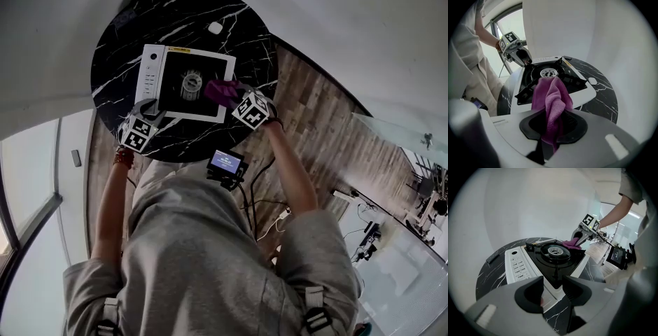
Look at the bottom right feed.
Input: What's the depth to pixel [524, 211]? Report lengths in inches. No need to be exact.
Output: 20 inches
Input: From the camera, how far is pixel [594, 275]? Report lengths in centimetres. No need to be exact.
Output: 22 centimetres
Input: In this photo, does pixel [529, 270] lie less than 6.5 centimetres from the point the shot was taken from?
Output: Nope
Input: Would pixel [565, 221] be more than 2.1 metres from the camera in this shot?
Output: Nope
